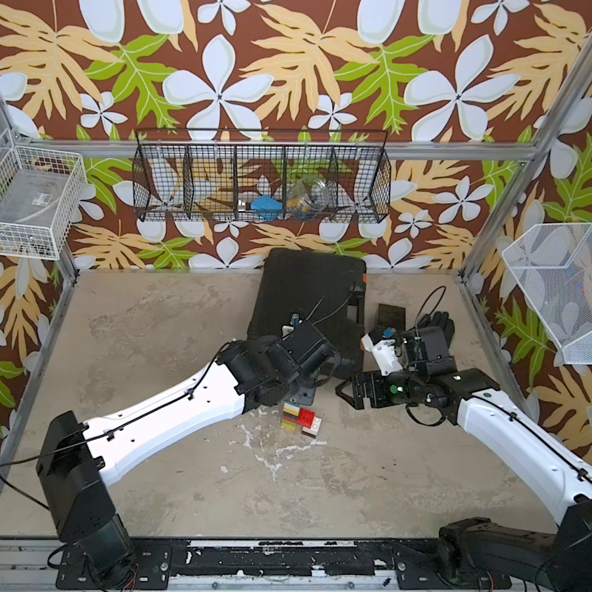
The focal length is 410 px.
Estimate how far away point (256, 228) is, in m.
1.147
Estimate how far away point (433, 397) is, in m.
0.616
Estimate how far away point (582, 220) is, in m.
0.839
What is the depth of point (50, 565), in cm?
72.5
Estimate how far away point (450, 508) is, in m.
0.824
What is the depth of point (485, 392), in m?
0.577
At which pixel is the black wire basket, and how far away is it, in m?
(212, 174), 0.975 m
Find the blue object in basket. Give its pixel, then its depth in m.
(264, 205), 0.959 m
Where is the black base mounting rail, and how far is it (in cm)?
(409, 565), 75.2 cm
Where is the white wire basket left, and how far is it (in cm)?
(18, 200), 86.9 cm
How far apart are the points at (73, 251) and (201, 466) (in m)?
0.734
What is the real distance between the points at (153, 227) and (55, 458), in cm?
81.1
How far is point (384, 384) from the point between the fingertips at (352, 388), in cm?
10.8
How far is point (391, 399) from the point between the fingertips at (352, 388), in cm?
11.5
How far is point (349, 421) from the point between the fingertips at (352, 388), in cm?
13.2
